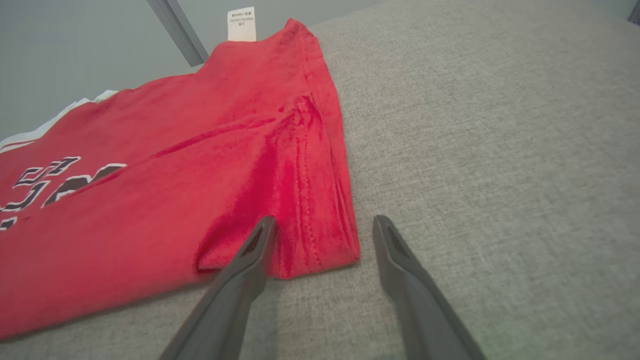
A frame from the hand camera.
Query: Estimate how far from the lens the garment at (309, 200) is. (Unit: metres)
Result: 0.103 metres
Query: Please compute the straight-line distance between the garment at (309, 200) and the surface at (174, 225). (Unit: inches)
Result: 2.4 inches
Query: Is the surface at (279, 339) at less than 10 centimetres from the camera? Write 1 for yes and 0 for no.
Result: 1
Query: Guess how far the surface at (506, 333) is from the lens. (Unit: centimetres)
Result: 7.1 centimetres
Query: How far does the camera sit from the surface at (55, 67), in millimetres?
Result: 531 millimetres
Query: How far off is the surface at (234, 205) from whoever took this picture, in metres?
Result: 0.103 metres
